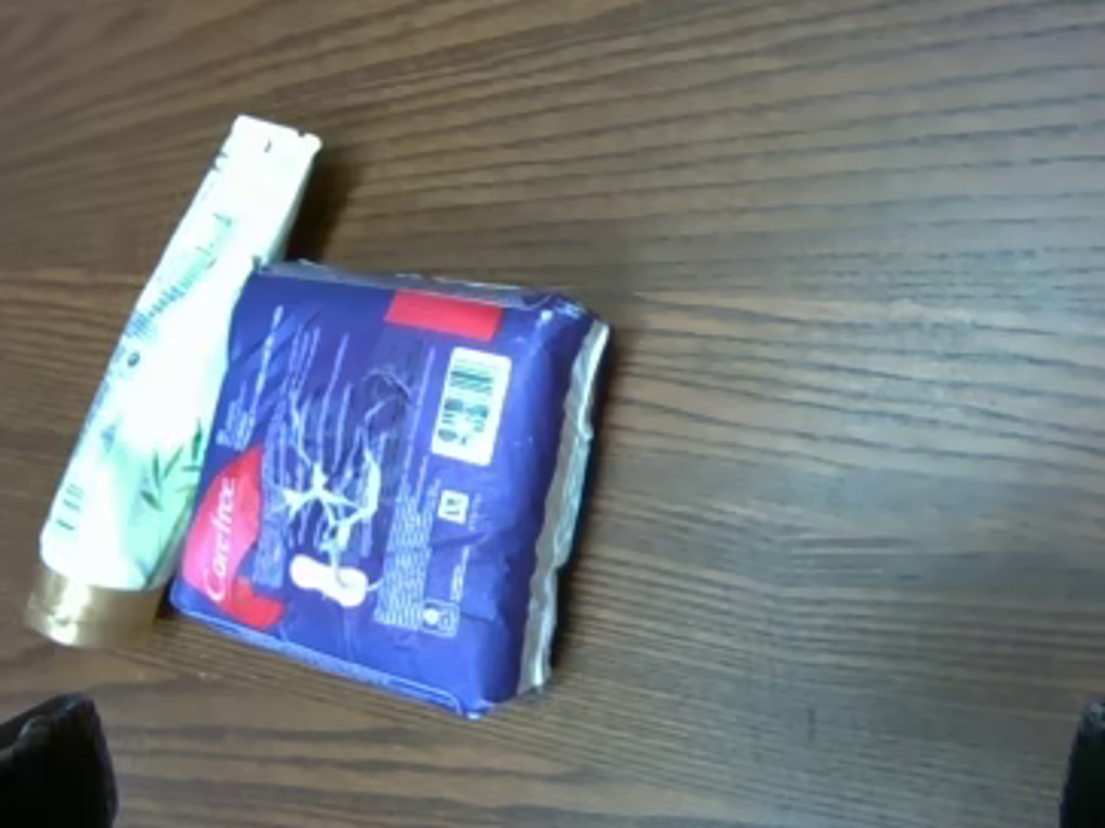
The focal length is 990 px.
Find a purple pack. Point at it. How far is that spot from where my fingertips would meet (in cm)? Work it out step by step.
Where the fingertips would meet: pixel (579, 751), depth ≈ 9.5 cm
Purple pack: pixel (397, 452), depth ≈ 30.1 cm
Forward = object depth - fingertip depth = 30.1 - 9.5 = 20.6 cm
Right of the fingertips ≈ -5.6 cm
Down from the fingertips ≈ -1.5 cm
Straight-line distance = √(forward² + right² + down²) = √(20.6² + (-5.6)² + (-1.5)²) = 21.4 cm
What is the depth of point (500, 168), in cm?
36.4
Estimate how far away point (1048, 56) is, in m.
0.297
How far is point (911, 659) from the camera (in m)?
0.300
